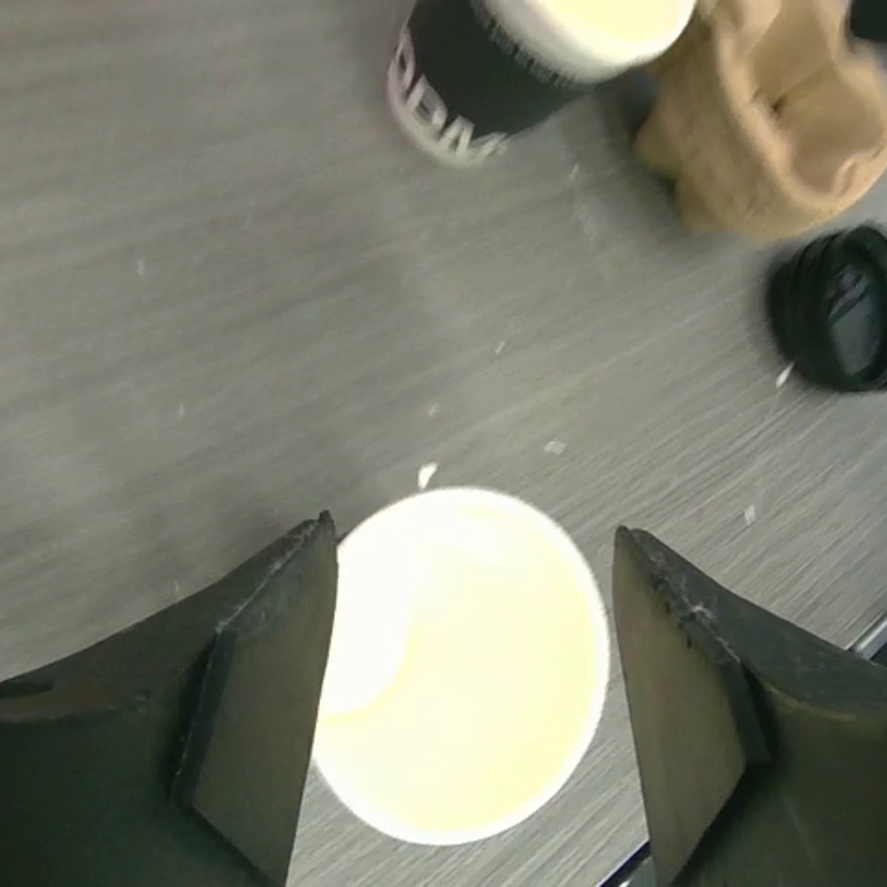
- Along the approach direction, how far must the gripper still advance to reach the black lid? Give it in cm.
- Roughly 25.8 centimetres ahead of the tips.
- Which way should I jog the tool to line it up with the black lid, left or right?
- It's right for the black lid.
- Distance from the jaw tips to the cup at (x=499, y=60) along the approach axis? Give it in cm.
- I'd say 20.1 centimetres.
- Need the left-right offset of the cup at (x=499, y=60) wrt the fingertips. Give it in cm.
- Maybe 0.8 centimetres right.
